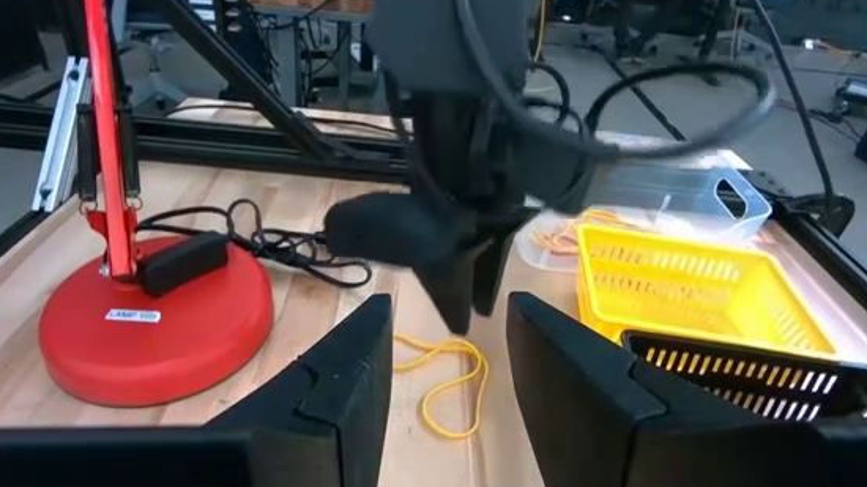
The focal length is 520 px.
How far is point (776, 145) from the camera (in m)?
2.887
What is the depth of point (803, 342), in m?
0.336
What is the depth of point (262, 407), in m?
0.062
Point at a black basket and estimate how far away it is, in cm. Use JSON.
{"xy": [787, 386], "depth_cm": 31.8}
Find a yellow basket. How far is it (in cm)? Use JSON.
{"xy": [669, 286], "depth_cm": 41.3}
